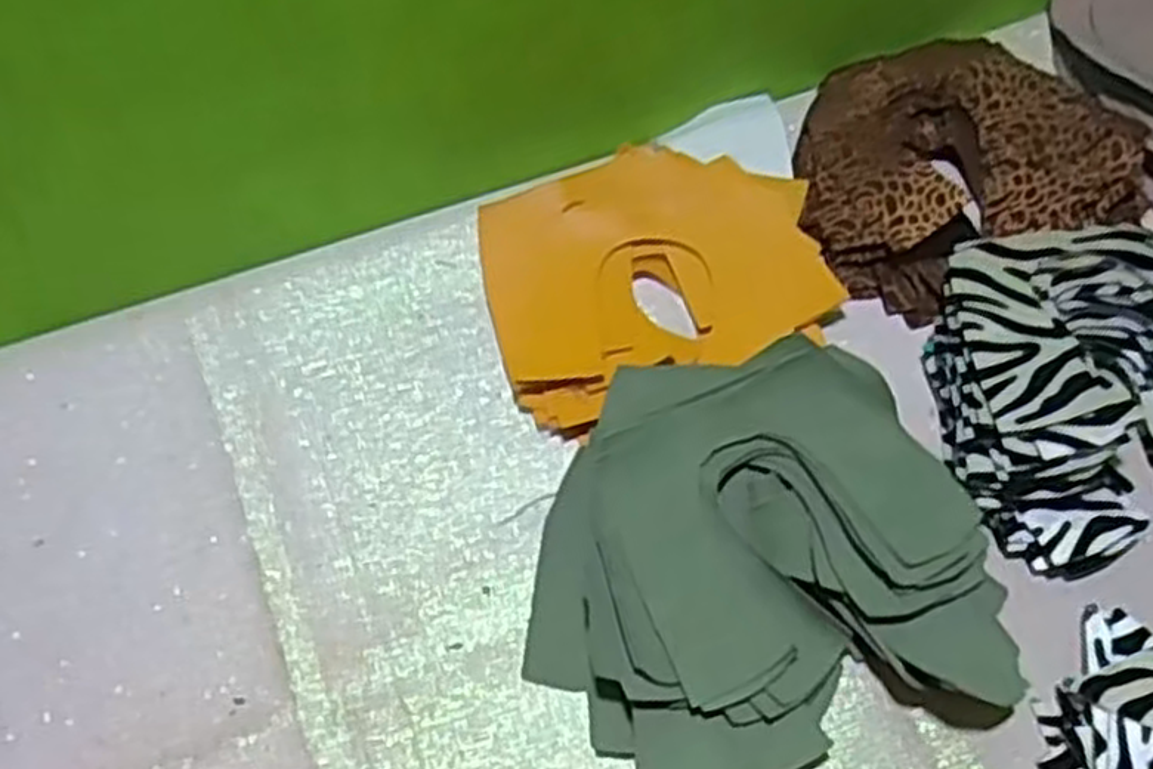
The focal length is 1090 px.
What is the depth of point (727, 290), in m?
0.59
